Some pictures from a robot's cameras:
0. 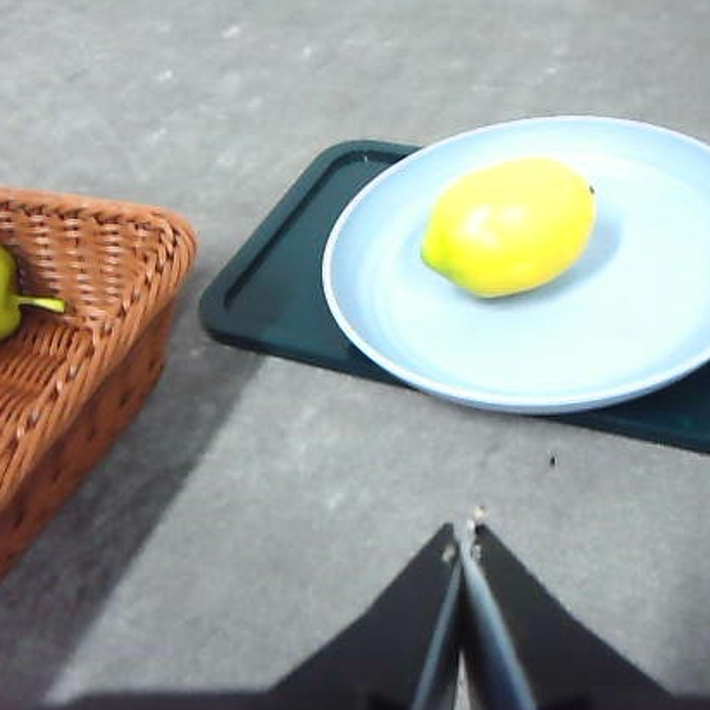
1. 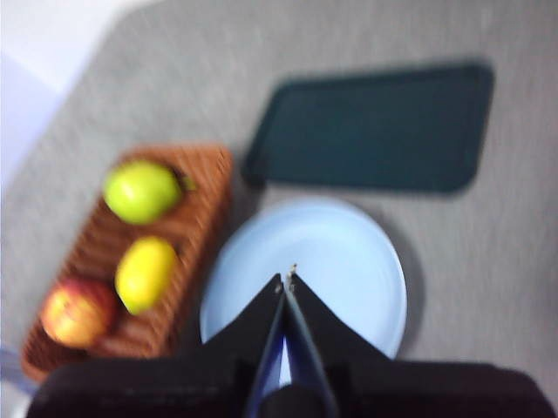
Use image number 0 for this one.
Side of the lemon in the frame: right.
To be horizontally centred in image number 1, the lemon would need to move right.
